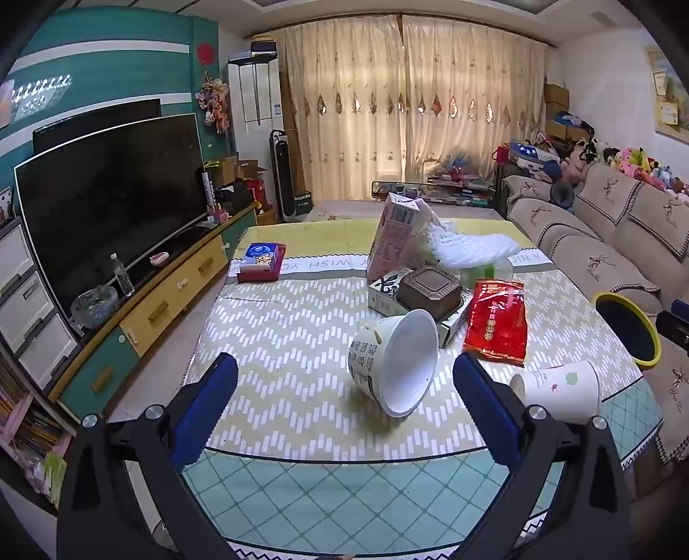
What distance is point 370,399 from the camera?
23.2cm

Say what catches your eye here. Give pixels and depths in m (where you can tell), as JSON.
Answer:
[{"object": "red bag", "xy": [497, 322], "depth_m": 0.268}, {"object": "table", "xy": [266, 343], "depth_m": 0.298}, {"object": "white bowl", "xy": [394, 364]}]

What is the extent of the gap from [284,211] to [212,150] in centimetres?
95.5

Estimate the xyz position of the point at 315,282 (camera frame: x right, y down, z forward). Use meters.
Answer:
(-0.039, -0.003, 0.400)

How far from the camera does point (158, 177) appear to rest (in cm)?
132.9

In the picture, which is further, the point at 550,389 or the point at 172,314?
the point at 172,314

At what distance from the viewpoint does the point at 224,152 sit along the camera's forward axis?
7.196ft

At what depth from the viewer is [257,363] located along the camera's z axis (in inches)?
10.73

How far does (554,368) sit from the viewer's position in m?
0.166

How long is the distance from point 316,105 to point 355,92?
43.8 centimetres

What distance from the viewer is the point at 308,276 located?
1.358ft

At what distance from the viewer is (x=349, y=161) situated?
2.689 m

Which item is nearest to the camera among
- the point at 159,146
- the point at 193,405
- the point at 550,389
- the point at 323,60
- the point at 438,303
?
the point at 193,405

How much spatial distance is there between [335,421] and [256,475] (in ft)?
0.288

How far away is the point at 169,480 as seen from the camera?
0.038 metres

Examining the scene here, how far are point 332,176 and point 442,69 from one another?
1769 millimetres

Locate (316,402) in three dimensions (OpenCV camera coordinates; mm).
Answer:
(-24, 111, 233)

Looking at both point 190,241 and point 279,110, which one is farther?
point 279,110
